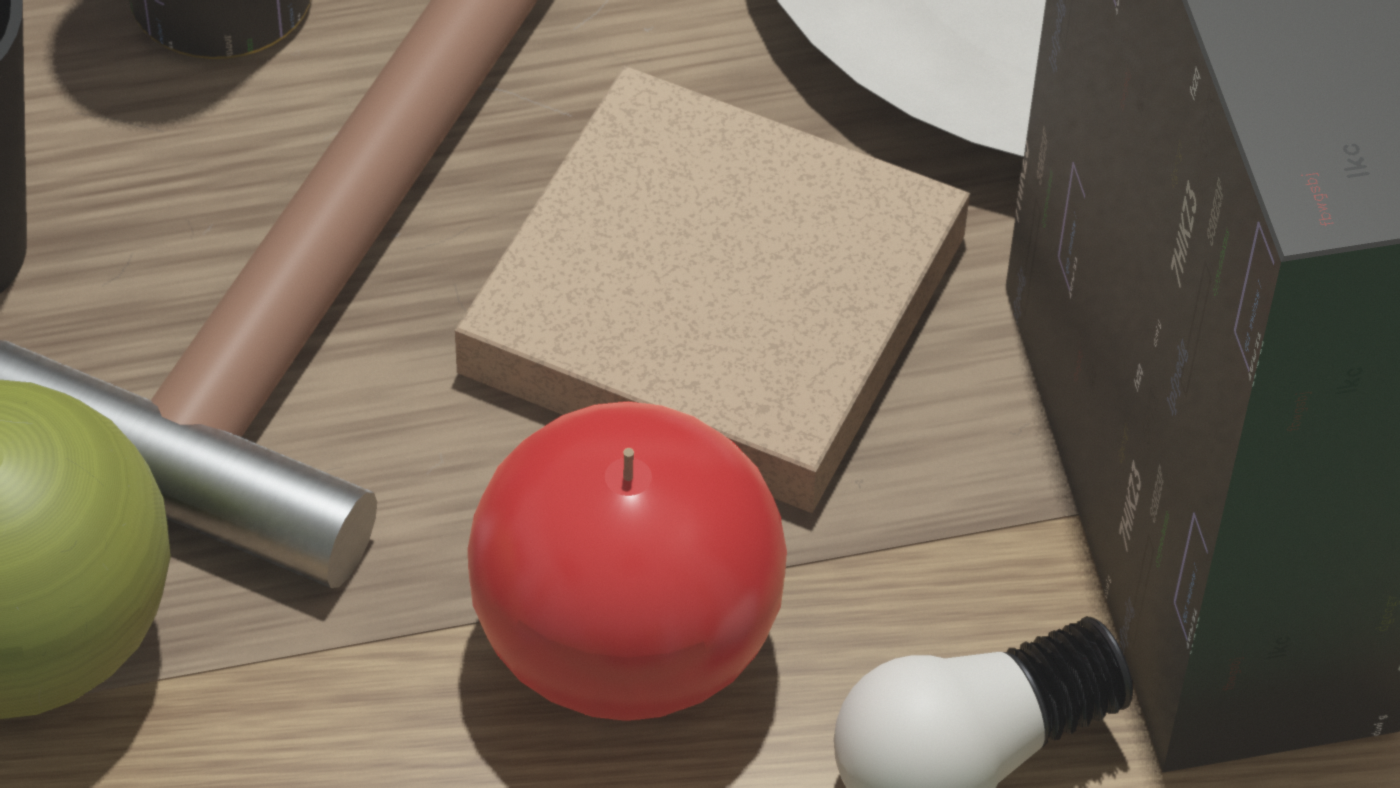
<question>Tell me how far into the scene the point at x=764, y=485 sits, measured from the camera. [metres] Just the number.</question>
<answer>0.955</answer>
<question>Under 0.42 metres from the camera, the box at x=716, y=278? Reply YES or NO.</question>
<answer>NO</answer>
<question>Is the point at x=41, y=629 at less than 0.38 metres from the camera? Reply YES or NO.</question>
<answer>NO</answer>
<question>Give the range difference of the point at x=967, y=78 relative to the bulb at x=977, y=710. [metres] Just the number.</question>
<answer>0.157</answer>
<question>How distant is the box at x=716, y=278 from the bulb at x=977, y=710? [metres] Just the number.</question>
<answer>0.159</answer>
